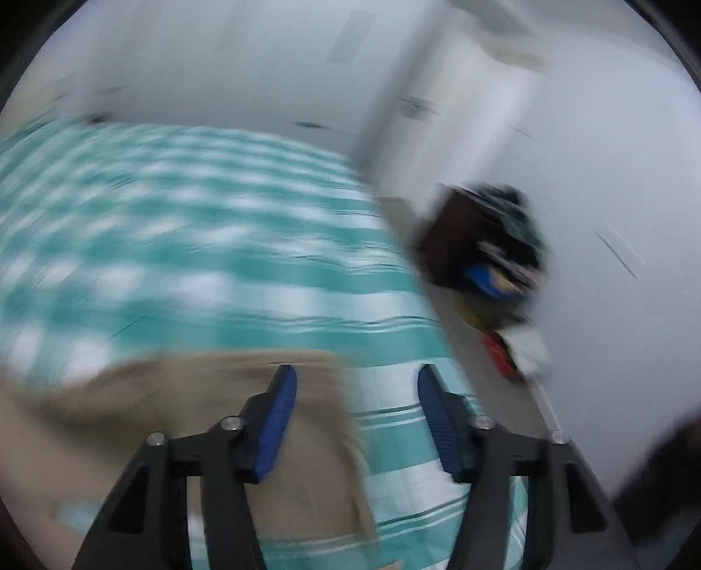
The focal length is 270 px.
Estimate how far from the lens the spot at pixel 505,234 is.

Depth: 131.6 centimeters.

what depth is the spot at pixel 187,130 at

It's roughly 83.9 centimeters from the lens.

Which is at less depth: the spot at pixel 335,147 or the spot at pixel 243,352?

That would be the spot at pixel 243,352.

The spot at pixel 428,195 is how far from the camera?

Maybe 241.6 centimeters.

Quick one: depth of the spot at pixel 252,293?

I'd estimate 44.9 centimeters.

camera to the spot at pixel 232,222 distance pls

55.0 centimeters, roughly.

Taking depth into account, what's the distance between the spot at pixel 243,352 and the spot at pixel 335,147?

My estimate is 184.8 centimeters.

